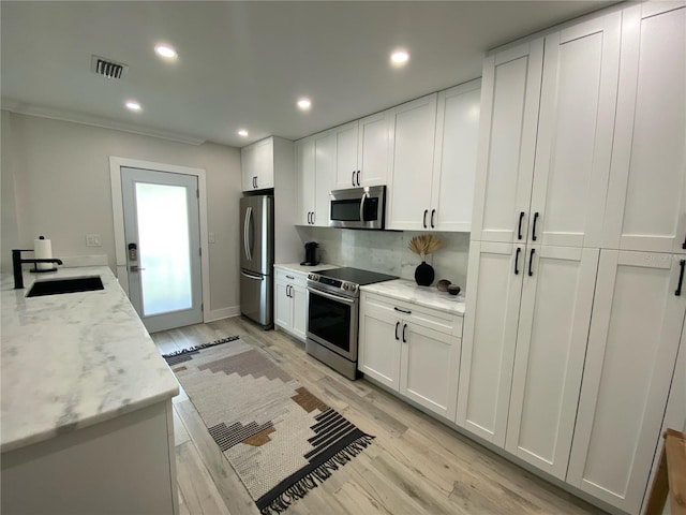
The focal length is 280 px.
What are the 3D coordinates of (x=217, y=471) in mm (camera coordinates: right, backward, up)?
(-754, -1697, -1280)

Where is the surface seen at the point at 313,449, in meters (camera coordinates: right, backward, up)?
(-0.19, -1.86, -1.26)

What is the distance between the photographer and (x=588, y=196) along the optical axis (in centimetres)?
141

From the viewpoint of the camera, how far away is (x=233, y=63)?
191 cm

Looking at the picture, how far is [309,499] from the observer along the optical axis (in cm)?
153

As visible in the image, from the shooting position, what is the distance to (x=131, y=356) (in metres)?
1.04

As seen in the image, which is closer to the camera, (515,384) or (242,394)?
(515,384)

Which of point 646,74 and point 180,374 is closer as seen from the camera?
point 646,74

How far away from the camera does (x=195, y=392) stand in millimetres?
2439

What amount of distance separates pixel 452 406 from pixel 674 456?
111 cm

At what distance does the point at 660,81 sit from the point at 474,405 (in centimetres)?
193

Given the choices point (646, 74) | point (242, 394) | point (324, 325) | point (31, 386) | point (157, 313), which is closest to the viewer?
point (31, 386)

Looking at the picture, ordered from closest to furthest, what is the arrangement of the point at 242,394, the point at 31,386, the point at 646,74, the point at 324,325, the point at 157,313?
the point at 31,386, the point at 646,74, the point at 242,394, the point at 324,325, the point at 157,313

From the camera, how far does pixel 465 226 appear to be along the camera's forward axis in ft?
7.00

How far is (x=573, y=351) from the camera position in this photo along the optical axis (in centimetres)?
149

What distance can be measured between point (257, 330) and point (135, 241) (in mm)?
1827

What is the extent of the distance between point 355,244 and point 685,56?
2.68 m

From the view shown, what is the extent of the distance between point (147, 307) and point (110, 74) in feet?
8.51

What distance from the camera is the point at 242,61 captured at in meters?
1.88

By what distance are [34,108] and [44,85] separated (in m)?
0.71

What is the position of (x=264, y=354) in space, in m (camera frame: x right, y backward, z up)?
(-0.87, -3.14, -1.07)

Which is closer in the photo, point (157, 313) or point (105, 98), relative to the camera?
point (105, 98)

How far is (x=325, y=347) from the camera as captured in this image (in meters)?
2.94
